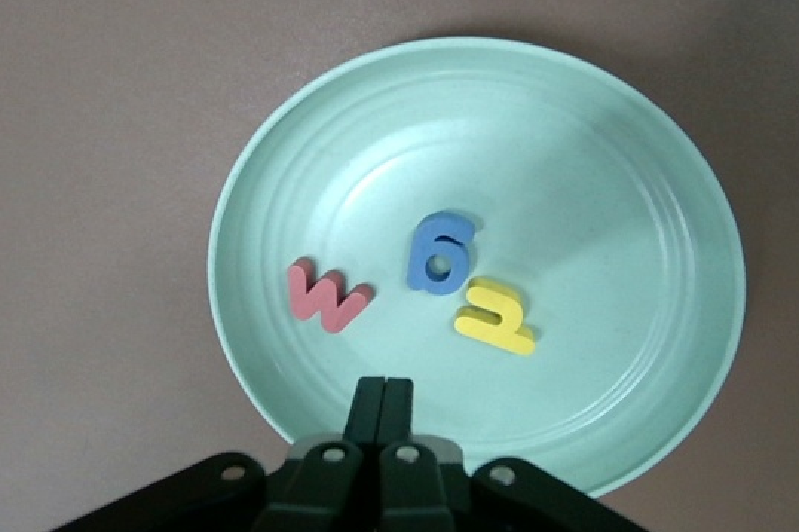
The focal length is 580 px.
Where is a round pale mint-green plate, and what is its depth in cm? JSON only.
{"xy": [599, 211], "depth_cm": 21.8}
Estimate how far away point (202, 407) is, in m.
0.283
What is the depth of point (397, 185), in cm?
22.7
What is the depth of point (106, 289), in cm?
26.8
